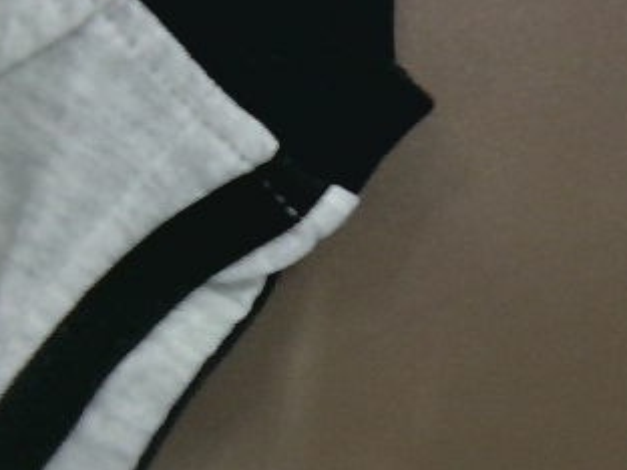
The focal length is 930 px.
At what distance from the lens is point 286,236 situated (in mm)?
159

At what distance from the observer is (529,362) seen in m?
0.18

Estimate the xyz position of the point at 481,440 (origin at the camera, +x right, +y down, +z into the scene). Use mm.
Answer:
(32, 40, 177)

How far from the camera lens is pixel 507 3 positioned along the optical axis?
0.554 feet

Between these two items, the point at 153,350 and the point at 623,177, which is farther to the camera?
the point at 623,177

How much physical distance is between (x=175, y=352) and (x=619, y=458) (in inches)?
3.74

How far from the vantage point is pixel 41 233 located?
5.95 inches

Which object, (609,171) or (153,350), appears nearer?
(153,350)

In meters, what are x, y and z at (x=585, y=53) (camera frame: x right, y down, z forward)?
(0.052, -0.035, 0.174)

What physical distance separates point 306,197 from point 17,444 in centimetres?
6.0

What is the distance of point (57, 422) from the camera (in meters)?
0.15

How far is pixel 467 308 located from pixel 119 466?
0.07 m

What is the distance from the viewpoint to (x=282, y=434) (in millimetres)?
167

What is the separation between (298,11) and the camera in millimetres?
158

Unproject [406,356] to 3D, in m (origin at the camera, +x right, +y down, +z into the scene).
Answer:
(0.017, 0.023, 0.171)

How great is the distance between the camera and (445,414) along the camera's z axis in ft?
0.57

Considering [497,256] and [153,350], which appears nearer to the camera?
[153,350]

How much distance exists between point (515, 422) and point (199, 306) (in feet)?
0.22

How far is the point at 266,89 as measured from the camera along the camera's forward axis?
158 millimetres

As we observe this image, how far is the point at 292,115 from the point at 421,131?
0.079 feet
